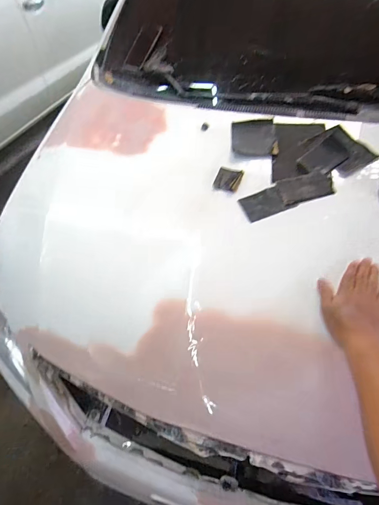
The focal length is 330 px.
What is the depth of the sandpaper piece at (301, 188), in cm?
75.7
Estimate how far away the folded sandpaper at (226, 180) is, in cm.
79.7
